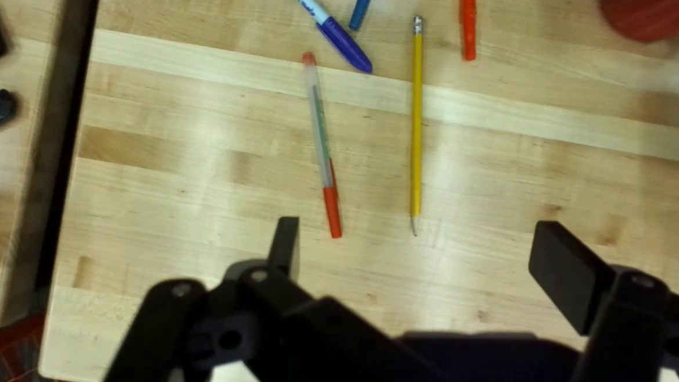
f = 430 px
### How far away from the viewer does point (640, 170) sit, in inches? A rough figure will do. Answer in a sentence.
In camera coordinates, point (640, 170) has a depth of 14 inches.

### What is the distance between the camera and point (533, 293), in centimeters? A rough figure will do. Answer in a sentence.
The estimated depth of point (533, 293) from the camera is 35 centimeters.

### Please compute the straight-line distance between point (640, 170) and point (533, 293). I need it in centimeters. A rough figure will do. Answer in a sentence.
Point (533, 293) lies at a distance from point (640, 170) of about 13 centimeters.

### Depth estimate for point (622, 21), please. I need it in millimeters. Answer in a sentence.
The estimated depth of point (622, 21) from the camera is 332 millimeters.

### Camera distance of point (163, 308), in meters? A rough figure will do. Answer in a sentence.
Relative to the camera, point (163, 308) sits at a depth of 0.10 meters.

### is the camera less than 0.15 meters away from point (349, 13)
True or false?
False.

